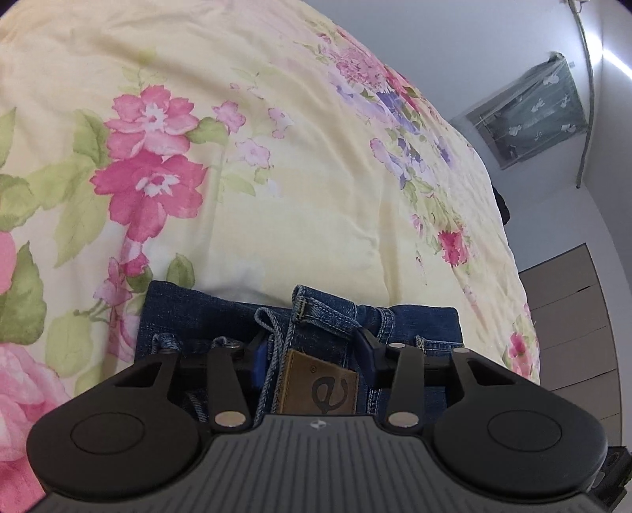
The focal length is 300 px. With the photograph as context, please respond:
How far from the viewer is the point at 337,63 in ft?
1.33

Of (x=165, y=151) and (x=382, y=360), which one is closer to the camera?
(x=382, y=360)

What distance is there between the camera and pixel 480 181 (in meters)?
0.71

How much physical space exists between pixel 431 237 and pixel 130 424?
0.38 m

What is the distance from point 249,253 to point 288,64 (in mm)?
254

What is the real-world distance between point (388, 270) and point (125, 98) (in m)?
0.27

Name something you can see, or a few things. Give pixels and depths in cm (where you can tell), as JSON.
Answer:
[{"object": "floral bedspread", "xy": [316, 178], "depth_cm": 25.5}, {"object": "jeans", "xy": [414, 323]}]

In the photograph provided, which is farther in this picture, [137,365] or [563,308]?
[563,308]

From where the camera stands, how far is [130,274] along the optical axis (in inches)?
5.11

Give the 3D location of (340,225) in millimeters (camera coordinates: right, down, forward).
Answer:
(21, -33, 254)

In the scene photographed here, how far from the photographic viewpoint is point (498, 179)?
2346 millimetres

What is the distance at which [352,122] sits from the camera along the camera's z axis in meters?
0.33

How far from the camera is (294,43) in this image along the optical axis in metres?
0.34

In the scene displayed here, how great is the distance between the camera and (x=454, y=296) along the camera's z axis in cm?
36.4

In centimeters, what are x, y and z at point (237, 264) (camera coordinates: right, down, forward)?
(-4.9, 0.0, 17.8)

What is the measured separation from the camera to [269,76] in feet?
0.85

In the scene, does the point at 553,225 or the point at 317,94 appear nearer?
the point at 317,94

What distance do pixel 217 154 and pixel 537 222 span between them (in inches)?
132.27
